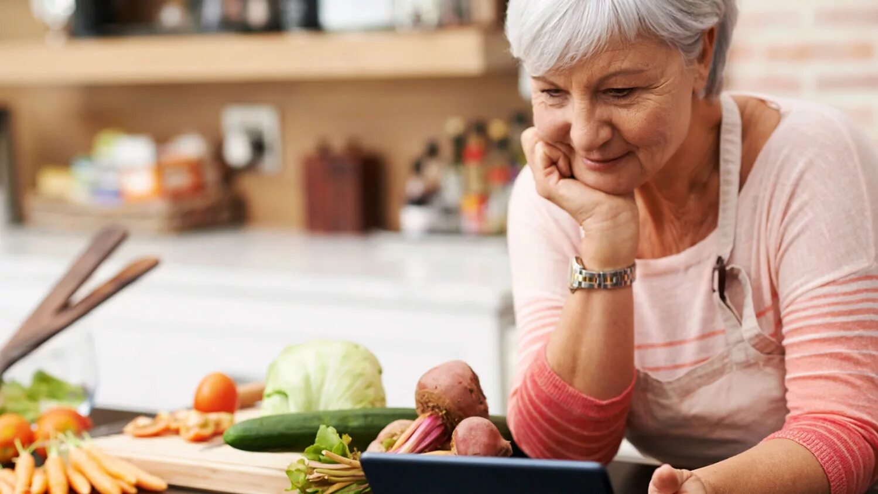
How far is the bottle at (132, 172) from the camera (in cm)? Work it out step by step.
Edges: (131, 134), (138, 202)
Physical size ≈ 14.4 cm
Apparent size = √((138 − 131)² + (202 − 134)²) = 68 px
Focal length ≈ 1900 px
Distance = focal length × physical size / apparent size = 1900 × 14.4 / 68 = 402.4 cm
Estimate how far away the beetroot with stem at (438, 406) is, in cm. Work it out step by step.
Edges: (388, 450), (482, 390)
Physical size ≈ 13.4 cm
Apparent size = √((482 − 388)² + (450 − 390)²) = 112 px
Distance = focal length × physical size / apparent size = 1900 × 13.4 / 112 = 227.3 cm
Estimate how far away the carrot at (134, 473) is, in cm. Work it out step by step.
Edges: (100, 459), (166, 489)
Physical size ≈ 9.0 cm
Apparent size = √((166 − 100)² + (489 − 459)²) = 72 px
Distance = focal length × physical size / apparent size = 1900 × 9.0 / 72 = 237.5 cm
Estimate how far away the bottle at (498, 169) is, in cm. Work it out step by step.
Edges: (501, 120), (496, 234)
Physical size ≈ 22.1 cm
Apparent size = √((501 − 496)² + (234 − 120)²) = 114 px
Distance = focal length × physical size / apparent size = 1900 × 22.1 / 114 = 368.3 cm
